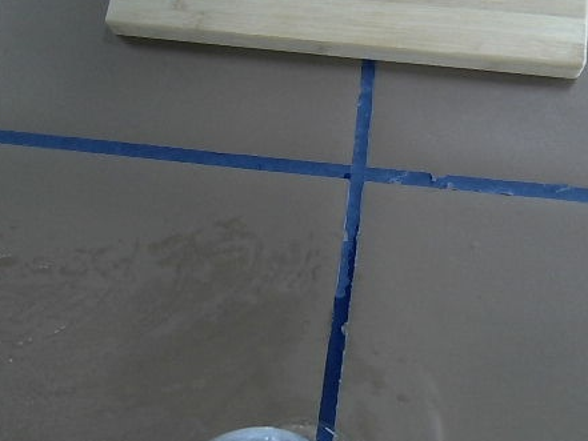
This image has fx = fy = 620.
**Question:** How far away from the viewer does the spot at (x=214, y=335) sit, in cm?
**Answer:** The depth is 39.4 centimeters.

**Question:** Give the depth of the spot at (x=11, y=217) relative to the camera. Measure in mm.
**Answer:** The camera is 433 millimeters from the spot at (x=11, y=217).

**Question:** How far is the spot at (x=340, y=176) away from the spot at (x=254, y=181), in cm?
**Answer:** It's about 5.8 centimeters.

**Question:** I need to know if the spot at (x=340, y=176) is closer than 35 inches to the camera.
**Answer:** yep

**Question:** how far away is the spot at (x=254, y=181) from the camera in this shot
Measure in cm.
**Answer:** Estimated at 41.9 centimeters.

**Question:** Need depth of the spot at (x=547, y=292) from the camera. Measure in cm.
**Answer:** Roughly 37.6 centimeters from the viewpoint.

